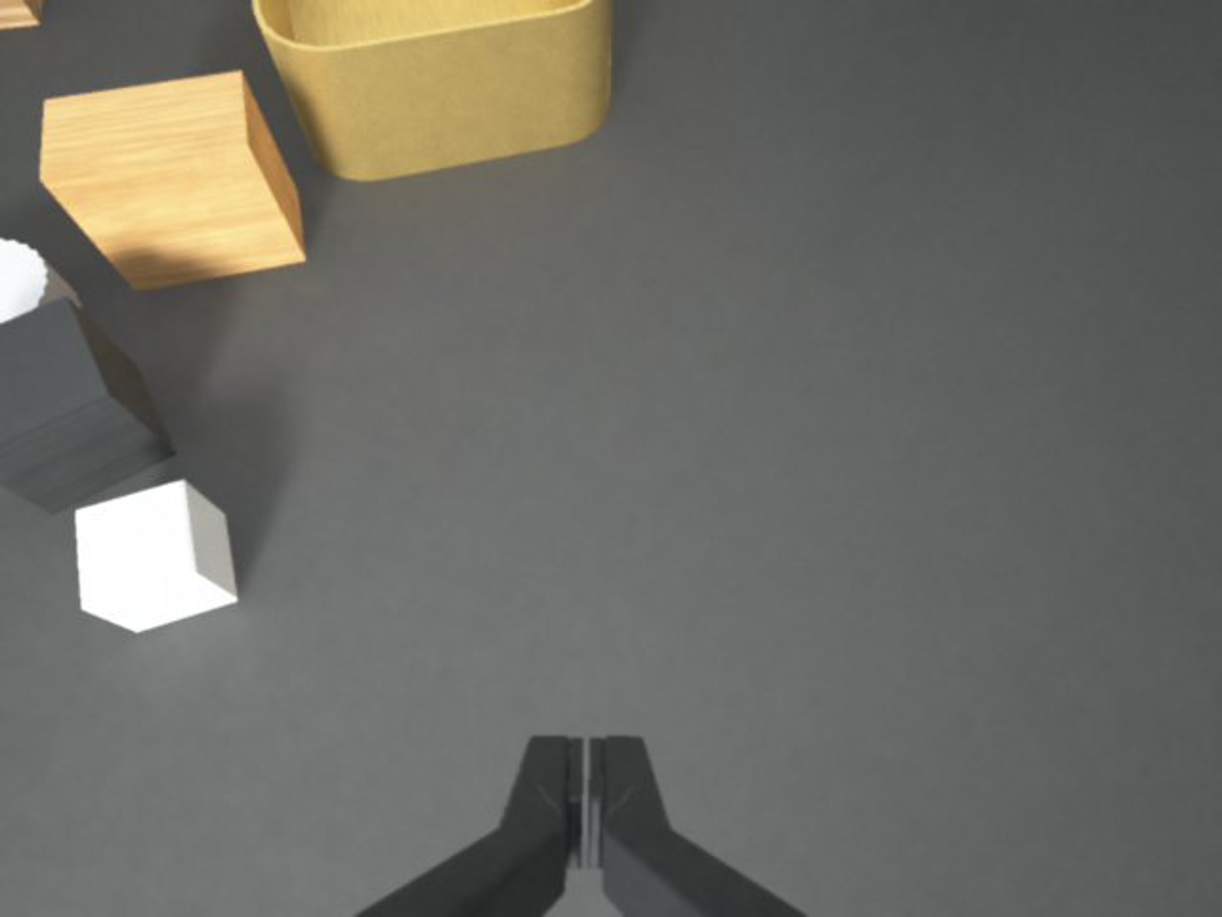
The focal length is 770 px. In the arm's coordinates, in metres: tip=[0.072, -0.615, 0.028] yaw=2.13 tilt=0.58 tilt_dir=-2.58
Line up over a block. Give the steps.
Block: at (153, 556)
Spot straight below the gripper: (587, 792)
Offset right in the picture ≈ -0.117 m
Offset up in the picture ≈ 0.057 m
Picture right, in the arm's axes = (cos(yaw), sin(yaw)) = (cos(2.13), sin(2.13)) = (-0.531, 0.848)
Picture up, in the arm's axes = (-sin(yaw), cos(yaw)) = (-0.848, -0.531)
Move = offset right × picture right + offset up × picture up = -0.117 × (-0.531, 0.848) + 0.057 × (-0.848, -0.531) = (0.014, -0.129) m
New position = tip + move = (0.072, -0.615) + (0.014, -0.129) = (0.086, -0.744) m
Length of the move = √(0.014² + (-0.129)²) = 0.130 m
Lined up before the move (within 0.02 m)? 0.130 ≥ 0.02, so no
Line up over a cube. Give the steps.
Cube: at (71, 409)
Spot straight below the gripper: (587, 792)
Offset right in the picture ≈ -0.144 m
Offset up in the picture ≈ 0.095 m
Picture right, in the arm's axes = (cos(yaw), sin(yaw)) = (cos(2.13), sin(2.13)) = (-0.531, 0.848)
Picture up, in the arm's axes = (-sin(yaw), cos(yaw)) = (-0.848, -0.531)
Move = offset right × picture right + offset up × picture up = -0.144 × (-0.531, 0.848) + 0.095 × (-0.848, -0.531) = (-0.004, -0.173) m
New position = tip + move = (0.072, -0.615) + (-0.004, -0.173) = (0.068, -0.788) m
Length of the move = √((-0.004)² + (-0.173)²) = 0.173 m
Lined up before the move (within 0.02 m)? 0.173 ≥ 0.02, so no
